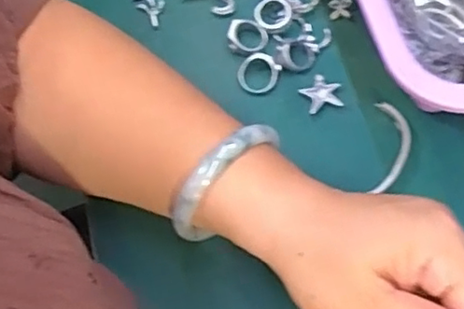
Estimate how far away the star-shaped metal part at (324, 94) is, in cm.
36.9
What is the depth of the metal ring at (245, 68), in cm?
37.3
